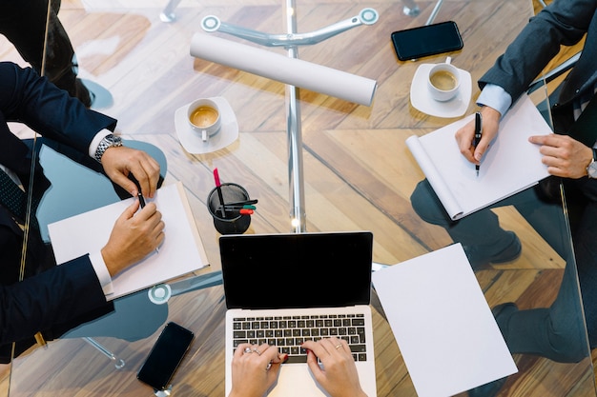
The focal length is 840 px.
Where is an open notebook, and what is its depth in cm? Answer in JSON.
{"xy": [154, 264], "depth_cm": 172.5}
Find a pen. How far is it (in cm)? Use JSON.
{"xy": [143, 205], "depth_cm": 175.3}
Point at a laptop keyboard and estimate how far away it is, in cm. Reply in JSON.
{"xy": [301, 332], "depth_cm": 165.9}
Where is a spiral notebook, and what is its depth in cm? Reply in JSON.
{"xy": [496, 164], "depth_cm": 177.7}
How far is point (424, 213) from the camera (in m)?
1.788
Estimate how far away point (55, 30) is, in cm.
192.9
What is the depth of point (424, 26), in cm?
191.6
